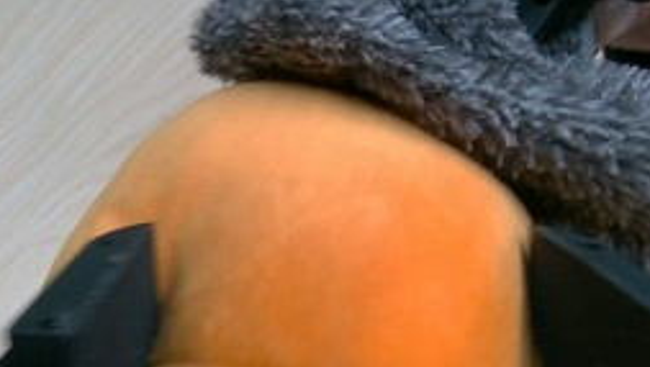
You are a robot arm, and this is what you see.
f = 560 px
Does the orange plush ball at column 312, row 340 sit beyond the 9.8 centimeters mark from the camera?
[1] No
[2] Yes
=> 1
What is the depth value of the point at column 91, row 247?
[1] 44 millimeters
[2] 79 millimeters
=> 2
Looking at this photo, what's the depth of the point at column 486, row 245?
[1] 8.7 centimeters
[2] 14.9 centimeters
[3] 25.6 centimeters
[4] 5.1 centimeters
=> 1
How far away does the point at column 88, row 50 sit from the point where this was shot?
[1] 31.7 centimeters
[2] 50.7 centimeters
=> 1
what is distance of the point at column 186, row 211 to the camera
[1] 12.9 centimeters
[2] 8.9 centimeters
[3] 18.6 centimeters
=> 2
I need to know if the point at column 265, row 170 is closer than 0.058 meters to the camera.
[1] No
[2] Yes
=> 1
